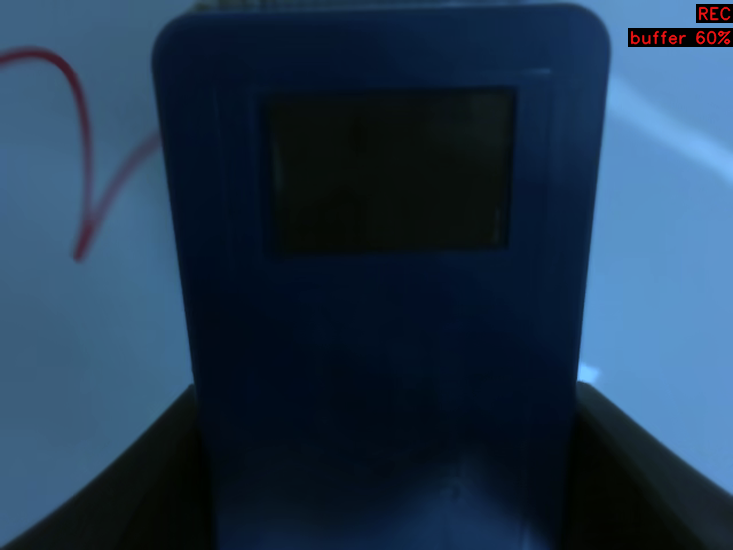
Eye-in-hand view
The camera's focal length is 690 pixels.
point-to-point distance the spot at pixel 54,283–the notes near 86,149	4.0 cm
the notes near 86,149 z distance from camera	18.9 cm
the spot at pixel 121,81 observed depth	18.5 cm
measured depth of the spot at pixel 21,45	18.2 cm
